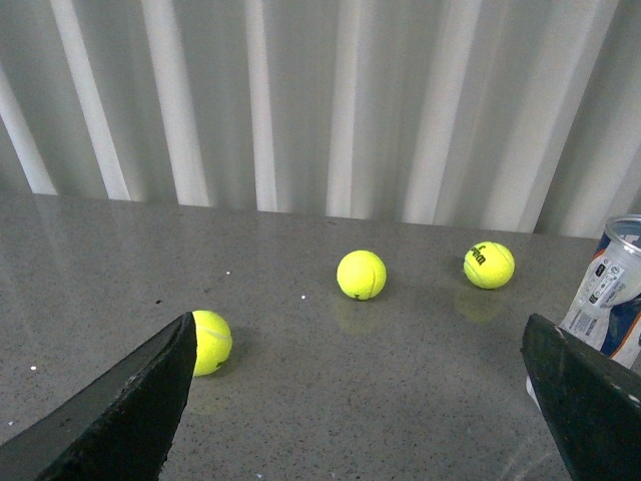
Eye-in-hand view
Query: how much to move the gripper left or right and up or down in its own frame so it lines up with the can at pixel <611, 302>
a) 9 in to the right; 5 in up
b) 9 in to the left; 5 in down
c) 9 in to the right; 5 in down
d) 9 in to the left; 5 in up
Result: c
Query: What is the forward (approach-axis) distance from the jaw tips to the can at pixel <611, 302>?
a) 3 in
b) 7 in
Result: b
